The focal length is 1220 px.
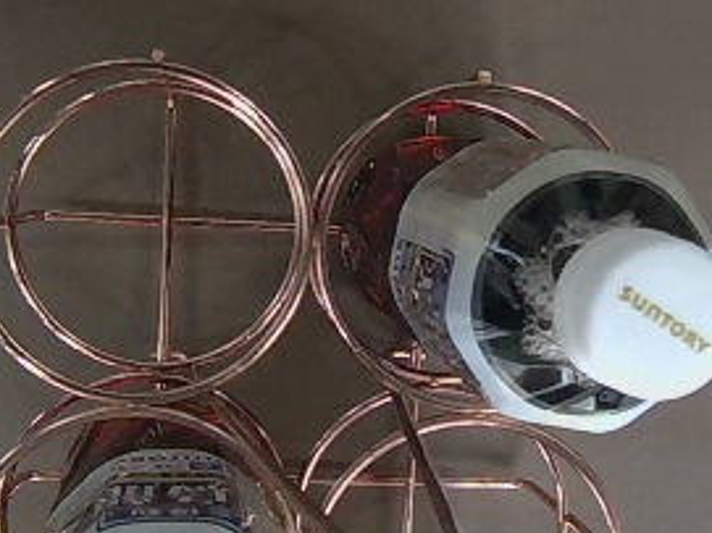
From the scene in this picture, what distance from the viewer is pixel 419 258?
0.287m

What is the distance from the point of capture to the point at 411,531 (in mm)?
437

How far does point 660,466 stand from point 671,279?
9.51 inches

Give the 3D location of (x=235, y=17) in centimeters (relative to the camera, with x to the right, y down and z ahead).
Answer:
(-4.1, -8.5, 42.0)

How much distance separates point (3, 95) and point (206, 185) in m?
0.074

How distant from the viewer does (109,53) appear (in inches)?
16.53

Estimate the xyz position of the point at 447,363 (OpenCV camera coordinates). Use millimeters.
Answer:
(21, 22, 279)

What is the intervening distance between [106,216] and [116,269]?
19mm

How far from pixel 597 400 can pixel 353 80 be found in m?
0.209

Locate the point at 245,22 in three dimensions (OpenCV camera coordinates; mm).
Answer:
(-37, -83, 420)

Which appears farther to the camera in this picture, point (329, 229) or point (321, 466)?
point (321, 466)

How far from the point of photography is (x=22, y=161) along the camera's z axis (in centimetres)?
42.0

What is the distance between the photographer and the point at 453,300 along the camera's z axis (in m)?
0.259

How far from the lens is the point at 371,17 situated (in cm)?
42.1

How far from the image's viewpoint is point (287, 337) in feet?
1.408

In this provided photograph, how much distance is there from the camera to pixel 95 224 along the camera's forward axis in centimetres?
42.5

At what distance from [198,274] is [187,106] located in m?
0.058

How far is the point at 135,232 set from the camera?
1.397ft

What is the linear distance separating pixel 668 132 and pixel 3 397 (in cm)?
25.0
